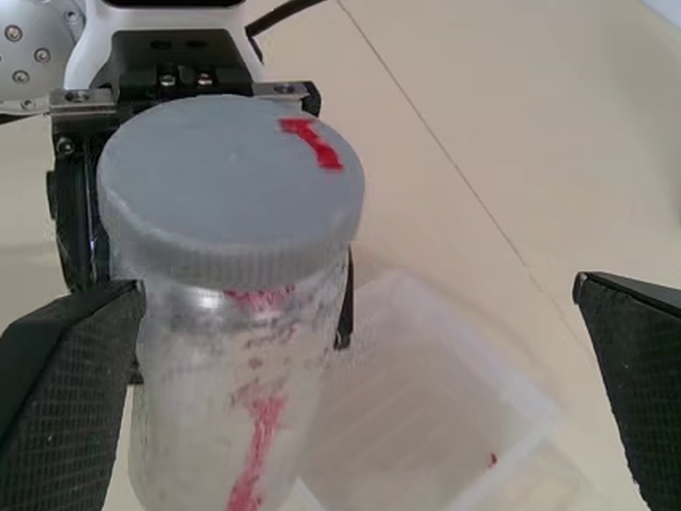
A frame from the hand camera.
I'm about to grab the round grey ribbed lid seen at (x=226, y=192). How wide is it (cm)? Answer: 4.6 cm
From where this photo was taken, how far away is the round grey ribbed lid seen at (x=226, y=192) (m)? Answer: 0.109 m
